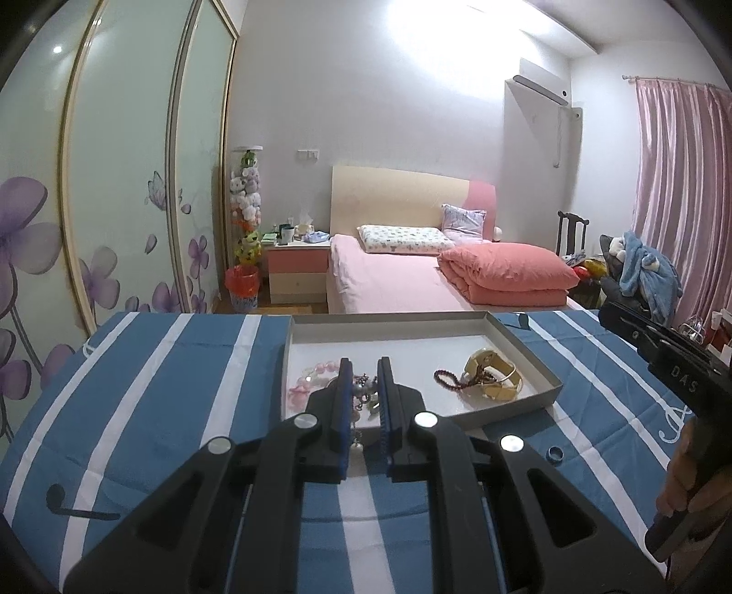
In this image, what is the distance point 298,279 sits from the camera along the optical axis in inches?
79.13

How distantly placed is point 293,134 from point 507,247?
1740 mm

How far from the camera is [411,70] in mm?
1767

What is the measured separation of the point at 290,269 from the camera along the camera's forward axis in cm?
196.7

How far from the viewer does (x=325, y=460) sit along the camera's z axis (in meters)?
0.063

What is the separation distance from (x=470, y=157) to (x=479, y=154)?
0.111m

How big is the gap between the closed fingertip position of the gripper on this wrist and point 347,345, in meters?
0.269

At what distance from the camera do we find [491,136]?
6.907ft

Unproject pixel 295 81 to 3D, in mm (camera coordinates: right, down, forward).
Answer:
(-557, -1717, 1681)

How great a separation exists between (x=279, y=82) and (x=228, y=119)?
0.497m

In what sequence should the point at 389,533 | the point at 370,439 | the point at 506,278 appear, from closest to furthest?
the point at 389,533 < the point at 370,439 < the point at 506,278

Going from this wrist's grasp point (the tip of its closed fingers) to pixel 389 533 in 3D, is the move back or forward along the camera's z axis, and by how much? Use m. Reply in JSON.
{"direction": "forward", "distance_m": 0.030}

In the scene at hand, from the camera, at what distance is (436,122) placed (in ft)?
6.559

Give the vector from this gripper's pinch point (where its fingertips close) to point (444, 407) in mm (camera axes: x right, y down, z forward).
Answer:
(91, 90, 165)

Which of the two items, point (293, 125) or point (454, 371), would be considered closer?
point (454, 371)

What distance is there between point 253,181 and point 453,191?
1.611 metres

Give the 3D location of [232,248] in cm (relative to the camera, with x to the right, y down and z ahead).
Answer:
(-107.0, -40.0, 206.0)

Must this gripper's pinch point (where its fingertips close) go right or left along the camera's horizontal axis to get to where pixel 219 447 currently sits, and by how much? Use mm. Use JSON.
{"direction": "left", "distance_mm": 38}

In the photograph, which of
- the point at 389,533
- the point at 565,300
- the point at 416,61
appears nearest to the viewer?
the point at 389,533

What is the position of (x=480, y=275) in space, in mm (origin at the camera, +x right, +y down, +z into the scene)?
(523, -106, 1210)

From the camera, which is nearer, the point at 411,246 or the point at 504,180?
the point at 411,246

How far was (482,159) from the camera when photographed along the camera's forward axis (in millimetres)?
2185

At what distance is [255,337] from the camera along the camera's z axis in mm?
396

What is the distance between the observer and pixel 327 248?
1.943 meters

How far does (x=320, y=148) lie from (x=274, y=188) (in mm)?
475

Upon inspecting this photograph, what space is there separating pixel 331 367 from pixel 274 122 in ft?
7.159

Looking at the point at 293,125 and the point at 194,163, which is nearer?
the point at 194,163
